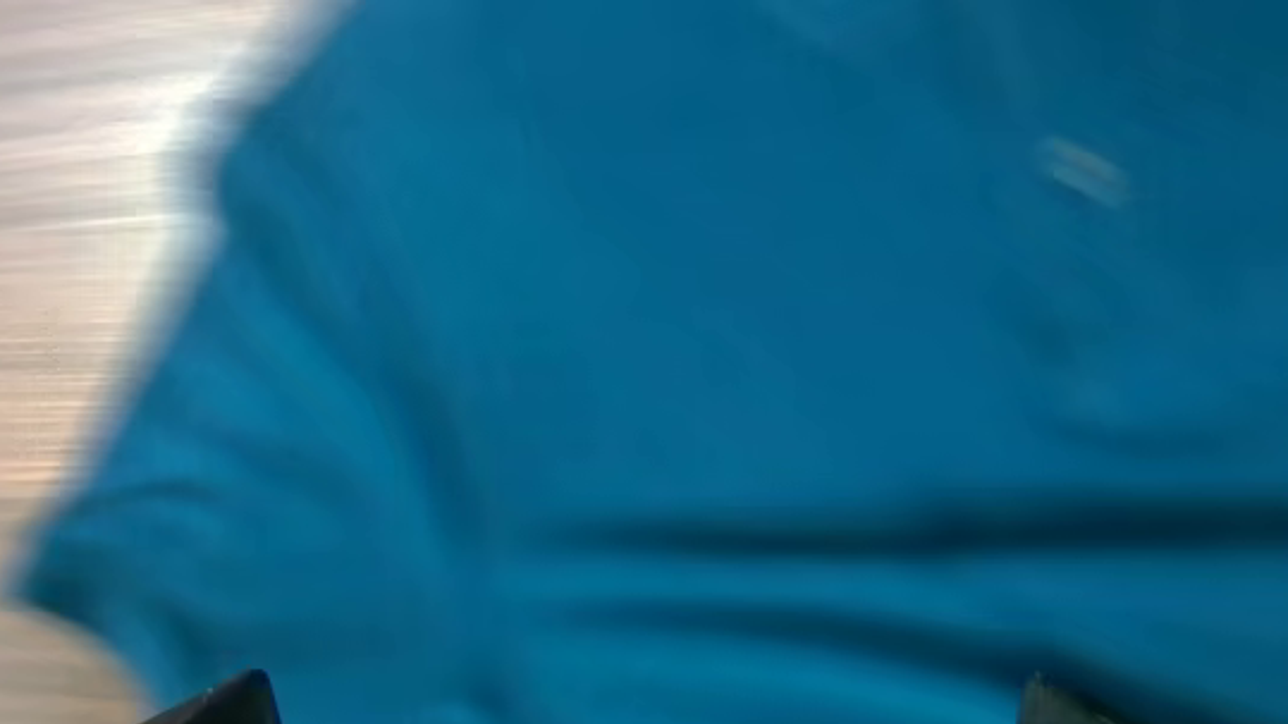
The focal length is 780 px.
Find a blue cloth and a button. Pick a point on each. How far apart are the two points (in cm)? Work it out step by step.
Blue cloth: pixel (796, 366), depth ≈ 23.5 cm
Button: pixel (1071, 166), depth ≈ 21.2 cm
Difference across the image ≈ 9.0 cm
Depth difference = 23.5 − 21.2 = 2.3 cm
Distance = √(difference across the image² + depth difference²) = √(9.0² + 2.3²) = 9.3 cm
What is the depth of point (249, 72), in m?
0.257
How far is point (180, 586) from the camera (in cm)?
29.1
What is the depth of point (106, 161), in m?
0.274
